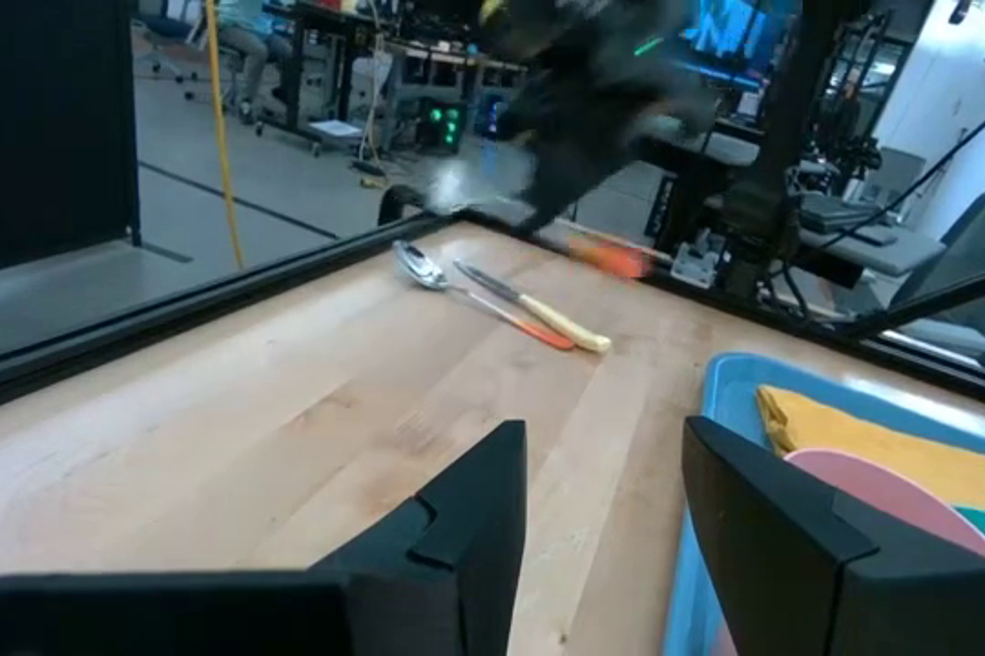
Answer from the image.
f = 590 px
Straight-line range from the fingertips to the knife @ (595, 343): 42.5 centimetres.
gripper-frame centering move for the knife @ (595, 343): Right by 3.4 centimetres; down by 13.4 centimetres.
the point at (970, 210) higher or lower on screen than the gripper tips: Higher.
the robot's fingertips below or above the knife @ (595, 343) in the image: Below.
